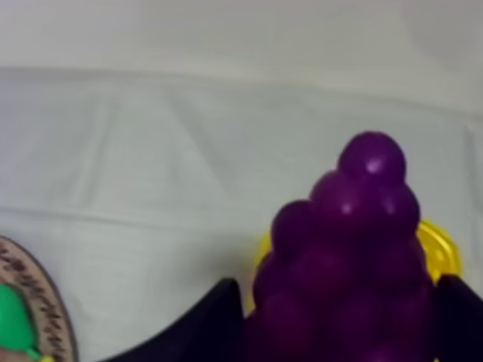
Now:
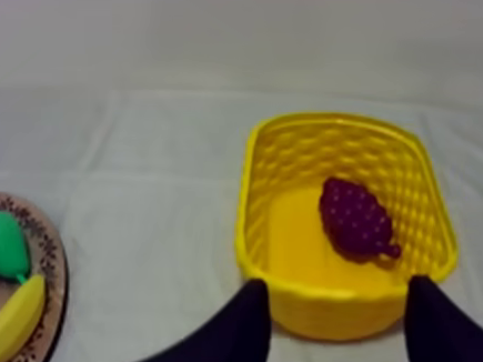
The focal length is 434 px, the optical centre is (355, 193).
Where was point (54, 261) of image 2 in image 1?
[60, 333]
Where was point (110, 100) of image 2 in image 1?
[98, 88]
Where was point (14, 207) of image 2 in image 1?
[8, 256]
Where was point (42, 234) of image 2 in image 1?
[42, 298]
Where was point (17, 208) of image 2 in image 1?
[11, 258]
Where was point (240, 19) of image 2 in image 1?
[255, 8]
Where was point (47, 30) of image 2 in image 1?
[12, 8]
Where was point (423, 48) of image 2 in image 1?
out of view
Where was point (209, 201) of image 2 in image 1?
[214, 257]
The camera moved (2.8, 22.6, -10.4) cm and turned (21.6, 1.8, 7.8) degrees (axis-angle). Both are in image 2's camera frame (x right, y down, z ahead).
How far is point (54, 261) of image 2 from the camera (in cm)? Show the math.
In image 1: (60, 333)
Lens distortion: too large to triangulate
Depth ~ 35.7 cm
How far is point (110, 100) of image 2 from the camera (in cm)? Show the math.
In image 1: (98, 88)
Lens distortion: too large to triangulate
Depth ~ 55.6 cm
